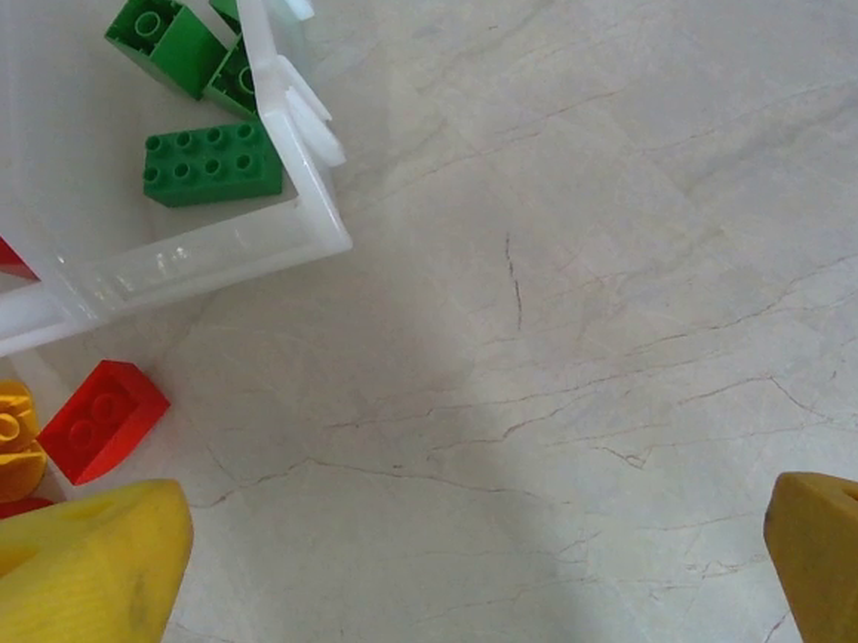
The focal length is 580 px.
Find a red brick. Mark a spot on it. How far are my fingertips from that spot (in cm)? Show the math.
Where the fingertips would meet: at (476, 508), depth: about 9.3 cm
Red brick: at (101, 418), depth: about 26.3 cm
Ahead = object depth - fingertip depth = 26.3 - 9.3 = 17.0 cm
Right of the fingertips: about -16.8 cm
Down from the fingertips: about 2.4 cm
Straight-line distance = sqrt(ahead^2 + right^2 + down^2) = sqrt(17.0^2 + (-16.8)^2 + 2.4^2) = 24.0 cm
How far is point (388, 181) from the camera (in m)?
0.285
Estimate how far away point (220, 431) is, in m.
0.274
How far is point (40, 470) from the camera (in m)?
0.285
